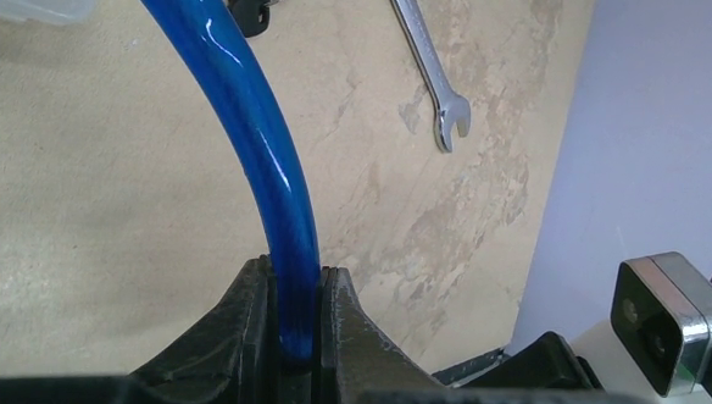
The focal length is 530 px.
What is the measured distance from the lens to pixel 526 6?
1.721 feet

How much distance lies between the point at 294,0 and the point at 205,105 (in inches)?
3.30

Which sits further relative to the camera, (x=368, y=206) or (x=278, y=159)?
(x=368, y=206)

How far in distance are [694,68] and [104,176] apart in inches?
26.96

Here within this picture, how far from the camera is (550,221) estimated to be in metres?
0.738

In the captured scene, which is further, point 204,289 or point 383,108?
point 383,108

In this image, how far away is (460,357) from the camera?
60.2cm

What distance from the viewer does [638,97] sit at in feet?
2.236

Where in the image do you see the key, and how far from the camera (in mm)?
[252,3], 262 mm

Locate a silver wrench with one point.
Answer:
(412,25)

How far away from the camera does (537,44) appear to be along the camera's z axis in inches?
22.27

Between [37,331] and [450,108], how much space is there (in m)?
0.338

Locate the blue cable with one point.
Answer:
(220, 49)

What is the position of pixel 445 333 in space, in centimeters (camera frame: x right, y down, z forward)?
(9.3, 13.8, 55.7)

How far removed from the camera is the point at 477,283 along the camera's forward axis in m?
0.590

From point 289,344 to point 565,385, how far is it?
0.152m

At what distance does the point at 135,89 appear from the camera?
23.8 cm

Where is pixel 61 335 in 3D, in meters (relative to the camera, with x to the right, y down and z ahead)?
(-0.138, 0.062, 0.239)

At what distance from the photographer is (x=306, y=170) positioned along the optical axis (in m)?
0.339
